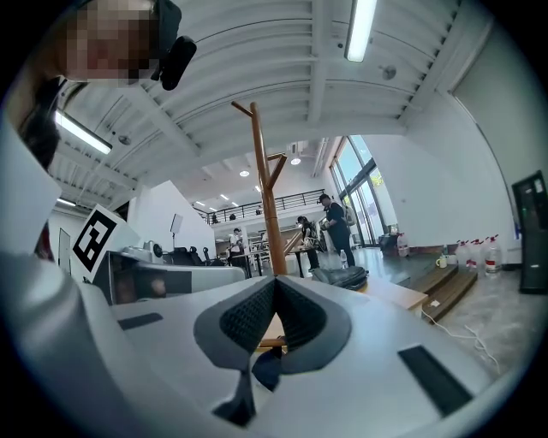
Input: What's the depth to the full rack seen at 266,196, in cm?
Output: 33 cm
Input: Find how much deeper point 387,214 is than point 218,139 in this image. Measure in cm.
Output: 132 cm
Input: Measure point 218,139 to the full rack seen at 266,196, straight line. Measure in cm.
Output: 219 cm
Input: Tell me how far into the scene point 176,156 sits, measured from the camera. Measure in cm.
Output: 194 cm
